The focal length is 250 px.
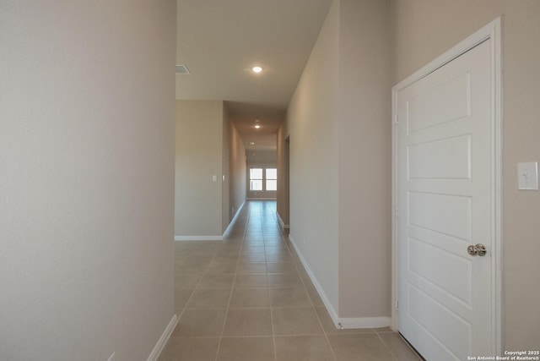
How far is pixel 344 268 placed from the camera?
216 cm

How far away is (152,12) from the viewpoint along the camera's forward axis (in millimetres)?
1719

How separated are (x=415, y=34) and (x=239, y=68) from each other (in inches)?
98.8

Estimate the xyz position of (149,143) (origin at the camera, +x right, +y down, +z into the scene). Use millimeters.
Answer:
(-808, -249, 1702)

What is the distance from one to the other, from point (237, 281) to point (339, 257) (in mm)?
1554

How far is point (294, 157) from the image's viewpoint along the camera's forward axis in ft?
16.2

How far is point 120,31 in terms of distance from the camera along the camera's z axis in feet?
4.29

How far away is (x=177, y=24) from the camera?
2684mm

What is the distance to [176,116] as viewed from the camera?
5.26m

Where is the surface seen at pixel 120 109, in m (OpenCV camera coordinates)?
(-0.78, -0.37, 1.32)

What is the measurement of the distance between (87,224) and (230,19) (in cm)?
242

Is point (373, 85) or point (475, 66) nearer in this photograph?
point (475, 66)

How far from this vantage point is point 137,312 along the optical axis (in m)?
1.50

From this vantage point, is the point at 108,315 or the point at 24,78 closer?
the point at 24,78

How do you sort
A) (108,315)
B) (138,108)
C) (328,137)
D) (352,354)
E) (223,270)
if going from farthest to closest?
(223,270), (328,137), (352,354), (138,108), (108,315)

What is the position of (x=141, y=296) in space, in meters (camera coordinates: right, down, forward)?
(-0.79, 0.71, 1.56)

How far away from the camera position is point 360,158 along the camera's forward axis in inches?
85.6

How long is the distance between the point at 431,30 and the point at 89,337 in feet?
8.26

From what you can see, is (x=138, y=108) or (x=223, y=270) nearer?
(x=138, y=108)

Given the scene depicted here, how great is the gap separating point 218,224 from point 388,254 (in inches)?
149

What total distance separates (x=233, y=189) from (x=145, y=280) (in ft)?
19.7

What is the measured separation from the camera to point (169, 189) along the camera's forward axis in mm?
2076

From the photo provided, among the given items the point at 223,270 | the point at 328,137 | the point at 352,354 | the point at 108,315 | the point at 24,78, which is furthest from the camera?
the point at 223,270
